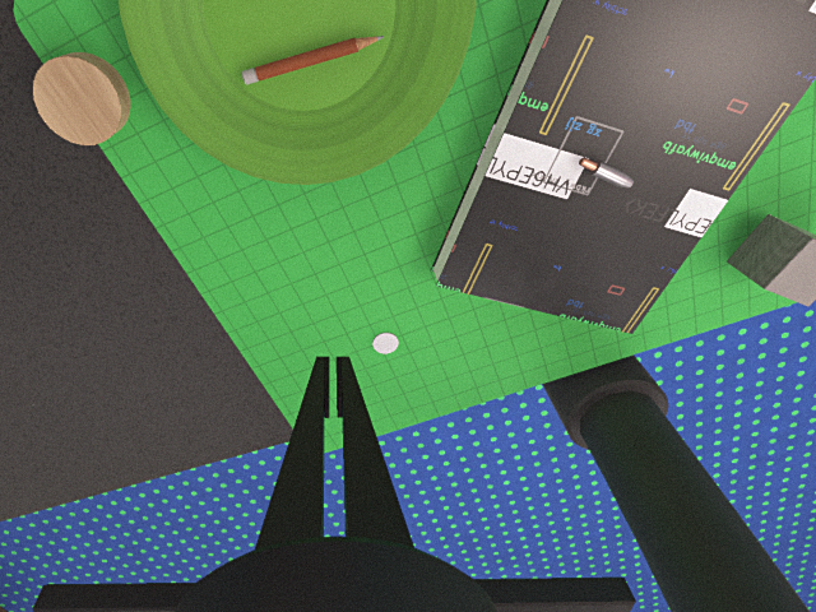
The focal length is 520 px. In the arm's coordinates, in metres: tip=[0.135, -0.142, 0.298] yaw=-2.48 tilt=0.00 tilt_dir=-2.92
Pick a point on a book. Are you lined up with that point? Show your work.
Book: pixel (640, 119)
Going straight down, the gripper lands at: (329, 171)
Offset right in the image ≈ 0.196 m
Offset up in the image ≈ 0.038 m
Image right, in the arm's axes = (cos(yaw), sin(yaw)) = (cos(-2.48), sin(-2.48)) = (-0.789, -0.614)
Image up, in the arm's axes = (-sin(yaw), cos(yaw)) = (0.614, -0.789)
Move = offset right × image right + offset up × image up = 0.196 × (-0.789, -0.614) + 0.038 × (0.614, -0.789) = (-0.131, -0.150) m
Target = tip + move = (0.135, -0.142) + (-0.131, -0.150) = (0.004, -0.292) m
Length of the move = √((-0.131)² + (-0.150)²) = 0.199 m
Lined up (within 0.02 m)? 0.199 ≥ 0.02, so no
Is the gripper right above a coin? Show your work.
Coin: pixel (385, 342)
Going straight down, the gripper lands at: (329, 171)
Offset right in the image ≈ 0.045 m
Offset up in the image ≈ -0.149 m
Image right, in the arm's axes = (cos(yaw), sin(yaw)) = (cos(-2.48), sin(-2.48)) = (-0.789, -0.614)
Image up, in the arm's axes = (-sin(yaw), cos(yaw)) = (0.614, -0.789)
Move = offset right × image right + offset up × image up = 0.045 × (-0.789, -0.614) + (-0.149) × (0.614, -0.789) = (-0.127, 0.090) m
Target = tip + move = (0.135, -0.142) + (-0.127, 0.090) = (0.008, -0.052) m
Length of the move = √((-0.127)² + 0.090²) = 0.156 m
Lined up (within 0.02 m)? 0.156 ≥ 0.02, so no
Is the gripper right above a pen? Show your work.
Pen: pixel (306, 59)
Going straight down, the gripper lands at: (329, 171)
Offset right in the image ≈ -0.013 m
Offset up in the image ≈ 0.074 m
Image right, in the arm's axes = (cos(yaw), sin(yaw)) = (cos(-2.48), sin(-2.48)) = (-0.789, -0.614)
Image up, in the arm's axes = (-sin(yaw), cos(yaw)) = (0.614, -0.789)
Move = offset right × image right + offset up × image up = -0.013 × (-0.789, -0.614) + 0.074 × (0.614, -0.789) = (0.056, -0.050) m
Target = tip + move = (0.135, -0.142) + (0.056, -0.050) = (0.191, -0.192) m
Length of the move = √(0.056² + (-0.050)²) = 0.075 m
Lined up (within 0.02 m)? 0.075 ≥ 0.02, so no
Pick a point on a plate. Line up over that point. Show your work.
Plate: pixel (309, 102)
Going straight down, the gripper lands at: (329, 171)
Offset right in the image ≈ -0.013 m
Offset up in the image ≈ 0.047 m
Image right, in the arm's axes = (cos(yaw), sin(yaw)) = (cos(-2.48), sin(-2.48)) = (-0.789, -0.614)
Image up, in the arm's axes = (-sin(yaw), cos(yaw)) = (0.614, -0.789)
Move = offset right × image right + offset up × image up = -0.013 × (-0.789, -0.614) + 0.047 × (0.614, -0.789) = (0.039, -0.029) m
Target = tip + move = (0.135, -0.142) + (0.039, -0.029) = (0.174, -0.171) m
Length of the move = √(0.039² + (-0.029)²) = 0.049 m
Lined up before the move (within 0.02 m)? 0.049 ≥ 0.02, so no
